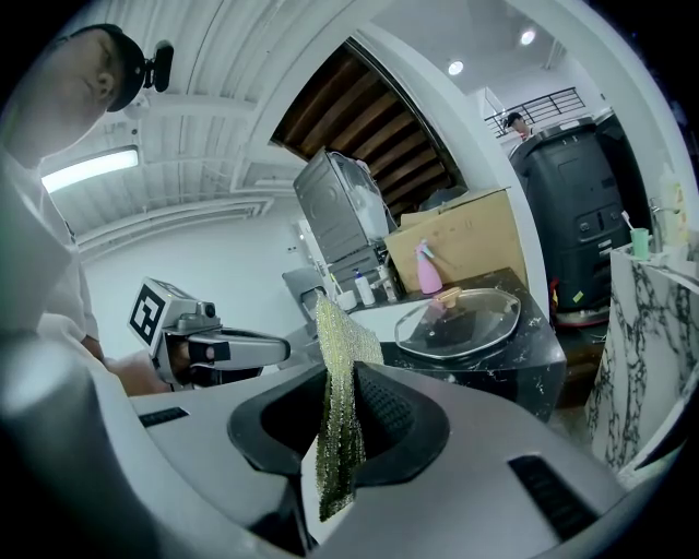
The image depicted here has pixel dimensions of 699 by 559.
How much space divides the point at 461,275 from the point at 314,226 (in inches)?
45.53

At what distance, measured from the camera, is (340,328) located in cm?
11.4

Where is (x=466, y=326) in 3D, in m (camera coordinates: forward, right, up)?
(0.293, 0.248, -0.098)

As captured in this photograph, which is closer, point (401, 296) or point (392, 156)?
point (401, 296)

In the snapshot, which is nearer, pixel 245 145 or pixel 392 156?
pixel 245 145

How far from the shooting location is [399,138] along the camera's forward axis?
150.1 cm

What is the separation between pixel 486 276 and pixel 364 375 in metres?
0.65

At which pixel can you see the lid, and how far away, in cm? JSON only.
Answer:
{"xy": [460, 322], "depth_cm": 31.9}

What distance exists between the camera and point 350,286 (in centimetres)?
133.9

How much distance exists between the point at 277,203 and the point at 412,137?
2.46 meters

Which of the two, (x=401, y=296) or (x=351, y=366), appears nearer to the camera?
(x=351, y=366)

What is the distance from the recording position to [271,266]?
2444mm

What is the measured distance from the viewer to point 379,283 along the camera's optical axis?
27.14 inches

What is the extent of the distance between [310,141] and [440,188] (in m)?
1.87

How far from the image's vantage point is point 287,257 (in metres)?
2.70

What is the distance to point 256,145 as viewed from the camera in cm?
131.3

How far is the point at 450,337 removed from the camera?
0.29 m

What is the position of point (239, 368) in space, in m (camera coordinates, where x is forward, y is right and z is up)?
(0.134, -0.107, -0.087)
